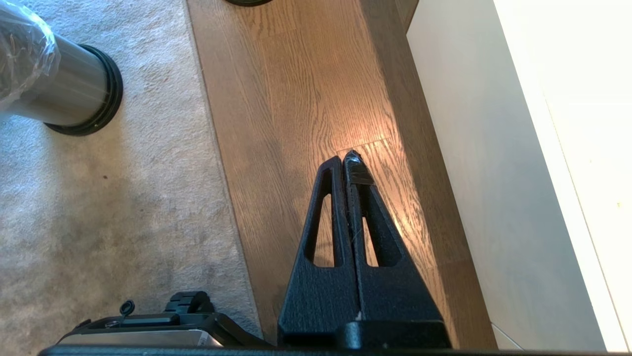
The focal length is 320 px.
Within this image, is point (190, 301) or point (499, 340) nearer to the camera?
point (499, 340)

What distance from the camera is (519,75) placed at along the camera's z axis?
318 millimetres

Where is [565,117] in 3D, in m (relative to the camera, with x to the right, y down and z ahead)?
(0.252, -0.062, 0.311)

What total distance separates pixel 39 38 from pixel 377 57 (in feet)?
2.23

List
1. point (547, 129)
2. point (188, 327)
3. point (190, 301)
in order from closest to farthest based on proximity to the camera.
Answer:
point (547, 129)
point (188, 327)
point (190, 301)

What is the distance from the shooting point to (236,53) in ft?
2.54

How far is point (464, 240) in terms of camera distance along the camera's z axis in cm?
70.7

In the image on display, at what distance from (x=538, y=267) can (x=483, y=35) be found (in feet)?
0.93

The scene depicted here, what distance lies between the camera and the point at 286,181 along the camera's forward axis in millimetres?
746

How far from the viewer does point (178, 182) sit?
76.2cm

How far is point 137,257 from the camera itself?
0.76m

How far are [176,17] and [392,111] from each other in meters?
0.58

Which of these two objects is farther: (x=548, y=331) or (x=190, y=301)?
(x=190, y=301)

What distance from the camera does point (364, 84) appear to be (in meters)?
0.74

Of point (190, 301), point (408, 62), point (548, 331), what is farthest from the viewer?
point (408, 62)

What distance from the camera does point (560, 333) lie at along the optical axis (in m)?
0.37

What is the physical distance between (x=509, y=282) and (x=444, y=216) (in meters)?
0.25

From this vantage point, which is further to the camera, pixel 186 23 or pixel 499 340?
pixel 186 23

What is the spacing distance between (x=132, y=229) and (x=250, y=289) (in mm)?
323

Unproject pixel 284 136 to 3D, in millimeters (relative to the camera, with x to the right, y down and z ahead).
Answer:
(-71, -100, 753)

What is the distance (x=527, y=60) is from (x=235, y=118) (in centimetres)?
60.5

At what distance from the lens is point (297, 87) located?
75.6 centimetres

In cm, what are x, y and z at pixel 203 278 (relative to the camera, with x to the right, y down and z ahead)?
(-26.2, 23.3, 74.4)
